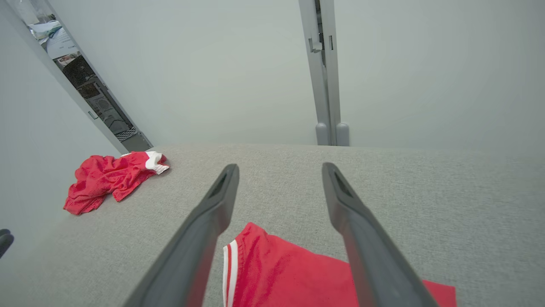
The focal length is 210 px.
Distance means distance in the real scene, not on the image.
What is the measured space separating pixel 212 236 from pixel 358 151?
14.23 inches

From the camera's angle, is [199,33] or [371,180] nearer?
[371,180]

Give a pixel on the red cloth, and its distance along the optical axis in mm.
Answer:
(289, 273), 214 mm

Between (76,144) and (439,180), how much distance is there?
1.065m

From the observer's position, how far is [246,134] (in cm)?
86.8

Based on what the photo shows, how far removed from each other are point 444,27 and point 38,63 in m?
1.150

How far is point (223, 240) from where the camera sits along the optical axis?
0.955 feet

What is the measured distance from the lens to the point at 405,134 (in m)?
0.625

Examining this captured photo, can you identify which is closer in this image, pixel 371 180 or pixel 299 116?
pixel 371 180

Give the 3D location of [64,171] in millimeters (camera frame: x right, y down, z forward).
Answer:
(-742, 69, 727)

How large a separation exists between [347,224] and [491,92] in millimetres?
662

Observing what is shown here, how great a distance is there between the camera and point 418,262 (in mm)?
216

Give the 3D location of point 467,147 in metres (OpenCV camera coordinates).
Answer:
(0.558, -0.013, 0.579)

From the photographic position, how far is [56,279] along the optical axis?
330 millimetres

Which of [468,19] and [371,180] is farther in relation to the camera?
[468,19]

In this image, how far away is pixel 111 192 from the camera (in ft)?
1.574

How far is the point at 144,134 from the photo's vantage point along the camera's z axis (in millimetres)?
1134

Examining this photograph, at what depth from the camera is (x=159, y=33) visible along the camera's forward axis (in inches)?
27.53
